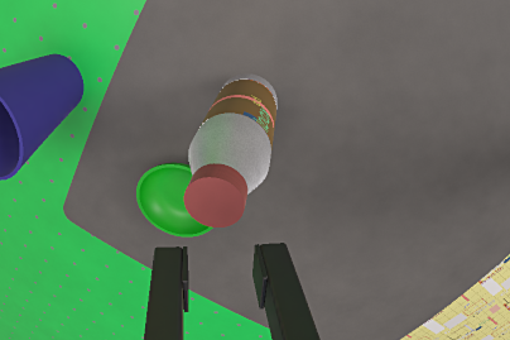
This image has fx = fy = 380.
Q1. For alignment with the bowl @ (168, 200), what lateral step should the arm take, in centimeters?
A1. For the bowl @ (168, 200): 3.5 centimeters left.

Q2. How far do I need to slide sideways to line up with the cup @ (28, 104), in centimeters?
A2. 12.6 centimeters left, more or less.

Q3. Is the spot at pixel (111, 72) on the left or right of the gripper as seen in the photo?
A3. That's left.

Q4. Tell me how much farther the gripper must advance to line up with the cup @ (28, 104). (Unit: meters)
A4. 0.122 meters in the pointing direction.

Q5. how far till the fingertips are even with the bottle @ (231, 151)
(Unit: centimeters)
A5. 6.0 centimeters forward.

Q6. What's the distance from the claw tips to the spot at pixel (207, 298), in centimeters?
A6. Approximately 31.0 centimeters.

